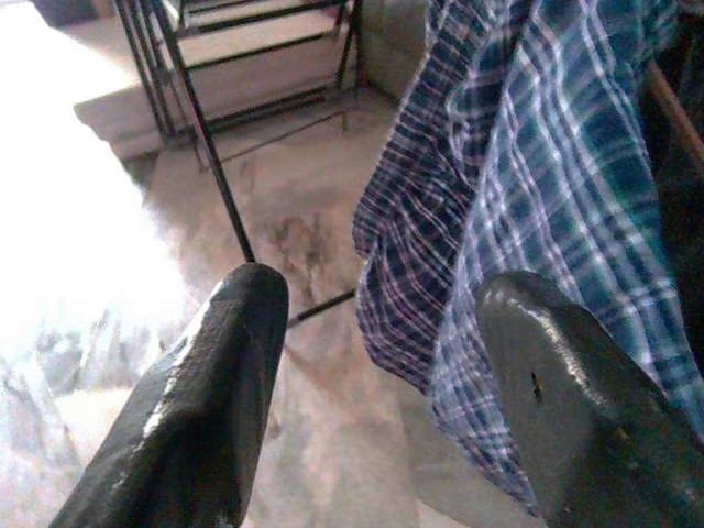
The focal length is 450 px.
Question: Is the point at <553, 140> nearer the camera than the point at <43, 448> is?
Answer: yes

Question: Is the point at <600, 267> nearer the camera than the point at <55, 443> is?
Answer: yes

Question: Is the point at <399, 290> nearer the camera than the point at <131, 250> is?
Answer: yes

Question: Please determine how far apart the point at <600, 267> and the point at <131, 250> are.
Answer: That's roughly 42.6 inches.

Question: The point at <147, 233> is how far from the camera?
Answer: About 42.5 inches from the camera.

Question: Any idea how far the point at <43, 448> is from the point at <399, 290>?
Answer: Close to 29.5 inches.

Question: What's the 3D distance the point at <147, 233> to the point at <55, 443>?
Answer: Roughly 19.7 inches.

